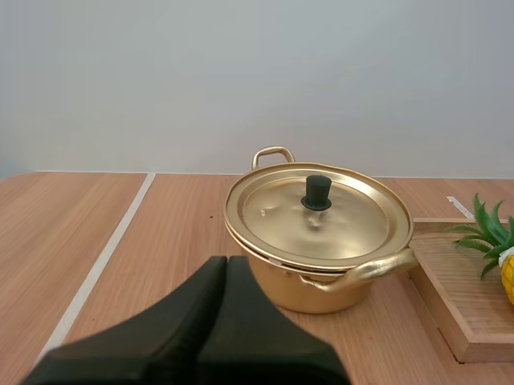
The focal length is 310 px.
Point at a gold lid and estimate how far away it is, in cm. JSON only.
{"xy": [365, 226], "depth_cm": 26.5}
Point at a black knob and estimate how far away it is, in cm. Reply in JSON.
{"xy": [316, 200], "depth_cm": 27.6}
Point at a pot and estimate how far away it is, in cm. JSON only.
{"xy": [324, 228], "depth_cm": 25.7}
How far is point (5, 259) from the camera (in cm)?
31.9
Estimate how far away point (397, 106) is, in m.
0.446
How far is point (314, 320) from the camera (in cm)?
26.8
